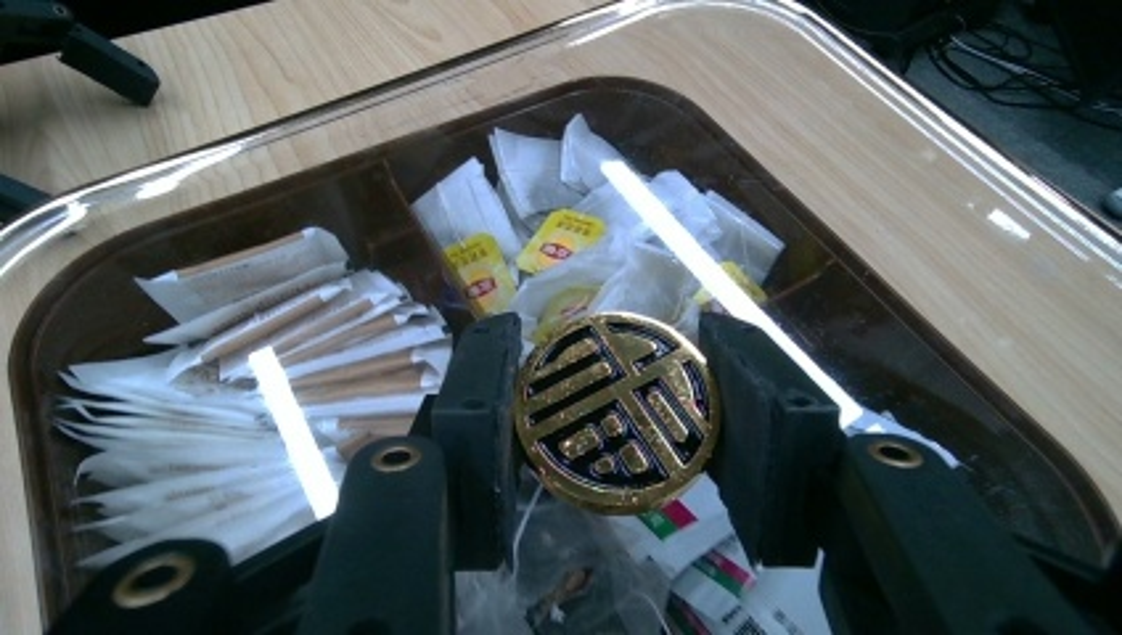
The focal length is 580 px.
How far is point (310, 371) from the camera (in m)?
0.193
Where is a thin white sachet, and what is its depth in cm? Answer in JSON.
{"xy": [191, 289], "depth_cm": 20.3}
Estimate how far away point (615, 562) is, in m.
0.152
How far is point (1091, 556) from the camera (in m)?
0.160
